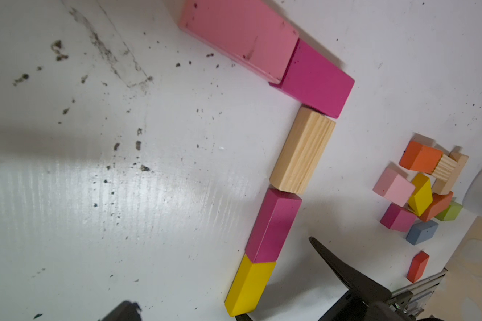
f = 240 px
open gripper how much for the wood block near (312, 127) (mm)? ~31 millimeters
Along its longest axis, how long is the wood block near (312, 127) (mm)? ~60 millimeters
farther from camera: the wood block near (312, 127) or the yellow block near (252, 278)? the yellow block
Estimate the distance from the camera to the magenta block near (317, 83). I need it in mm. ~159 millimeters
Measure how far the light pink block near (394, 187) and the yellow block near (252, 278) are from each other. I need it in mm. ~186 millimeters
